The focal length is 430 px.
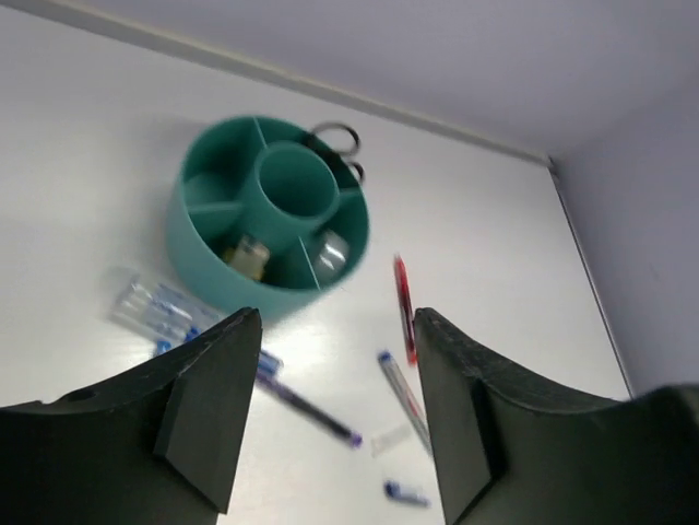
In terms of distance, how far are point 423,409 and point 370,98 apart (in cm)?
39.5

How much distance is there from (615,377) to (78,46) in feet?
2.493

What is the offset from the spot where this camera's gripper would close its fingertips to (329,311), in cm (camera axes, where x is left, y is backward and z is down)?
(1.6, -25.7, 2.4)

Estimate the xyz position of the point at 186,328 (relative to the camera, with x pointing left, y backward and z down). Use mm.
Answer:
(128, -327, 46)

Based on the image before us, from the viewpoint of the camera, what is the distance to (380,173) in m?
0.517

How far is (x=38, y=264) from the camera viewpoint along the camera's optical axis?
0.297m

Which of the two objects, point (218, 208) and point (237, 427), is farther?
point (218, 208)

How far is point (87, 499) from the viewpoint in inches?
2.33

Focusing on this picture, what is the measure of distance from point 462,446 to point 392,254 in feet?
1.293

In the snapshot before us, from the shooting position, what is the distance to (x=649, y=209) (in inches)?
26.15

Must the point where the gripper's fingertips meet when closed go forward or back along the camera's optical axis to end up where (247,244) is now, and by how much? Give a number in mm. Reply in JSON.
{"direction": "forward", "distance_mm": 150}

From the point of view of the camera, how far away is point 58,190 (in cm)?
32.2

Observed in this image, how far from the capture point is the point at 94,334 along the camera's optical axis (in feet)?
0.982

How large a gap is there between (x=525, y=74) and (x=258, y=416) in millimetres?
552

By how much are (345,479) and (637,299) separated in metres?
0.570

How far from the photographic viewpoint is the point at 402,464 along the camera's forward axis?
386 mm

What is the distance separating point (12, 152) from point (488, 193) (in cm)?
55.0

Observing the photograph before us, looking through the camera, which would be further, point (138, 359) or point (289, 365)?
point (289, 365)

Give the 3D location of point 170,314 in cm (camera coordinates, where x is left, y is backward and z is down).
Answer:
(13.8, -32.4, 3.5)

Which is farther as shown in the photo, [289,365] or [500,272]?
[500,272]

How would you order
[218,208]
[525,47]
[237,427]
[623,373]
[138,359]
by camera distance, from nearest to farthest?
[237,427] < [218,208] < [138,359] < [525,47] < [623,373]

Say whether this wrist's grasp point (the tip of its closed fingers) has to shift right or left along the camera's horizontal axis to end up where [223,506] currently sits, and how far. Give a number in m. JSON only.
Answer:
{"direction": "left", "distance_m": 0.028}

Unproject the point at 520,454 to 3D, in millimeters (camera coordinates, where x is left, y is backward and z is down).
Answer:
(-23, -57, 25)

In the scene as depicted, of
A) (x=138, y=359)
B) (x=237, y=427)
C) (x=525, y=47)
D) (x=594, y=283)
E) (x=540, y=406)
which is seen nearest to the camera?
(x=540, y=406)

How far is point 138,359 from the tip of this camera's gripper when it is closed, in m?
0.223

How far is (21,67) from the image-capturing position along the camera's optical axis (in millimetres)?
342

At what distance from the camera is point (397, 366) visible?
1.354 feet
